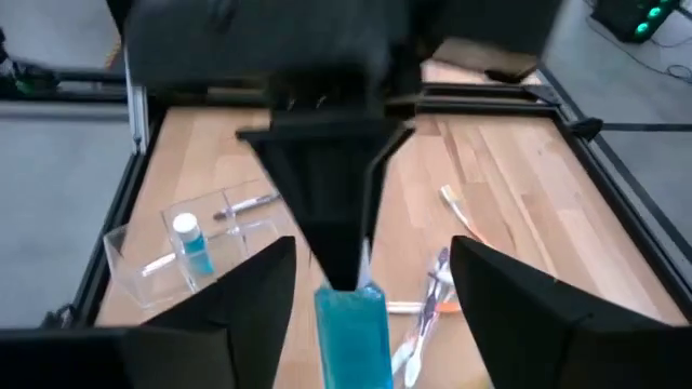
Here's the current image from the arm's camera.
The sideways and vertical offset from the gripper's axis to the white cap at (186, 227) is 17.0 cm left and 10.2 cm down.
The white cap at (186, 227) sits 29.7 cm from the gripper's fingertips.
